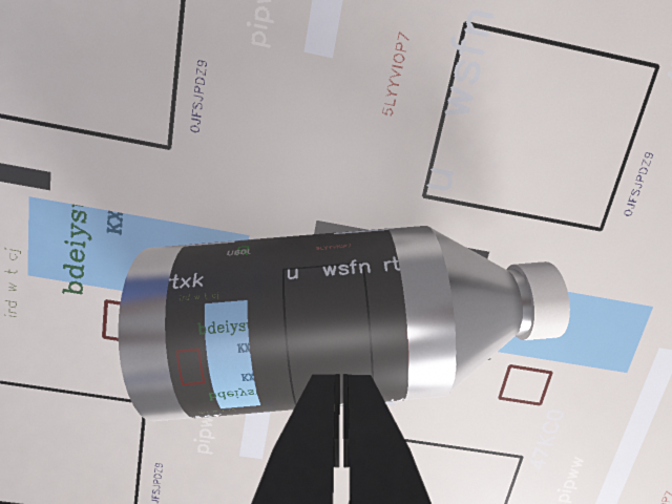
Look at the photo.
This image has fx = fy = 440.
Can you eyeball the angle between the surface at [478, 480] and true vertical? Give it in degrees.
90 deg
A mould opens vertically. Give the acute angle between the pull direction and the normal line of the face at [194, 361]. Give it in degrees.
4 deg
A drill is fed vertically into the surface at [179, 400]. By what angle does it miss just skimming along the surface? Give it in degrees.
69 deg
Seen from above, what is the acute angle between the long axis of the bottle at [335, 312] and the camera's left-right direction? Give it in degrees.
4 deg
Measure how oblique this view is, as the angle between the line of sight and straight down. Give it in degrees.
15 deg
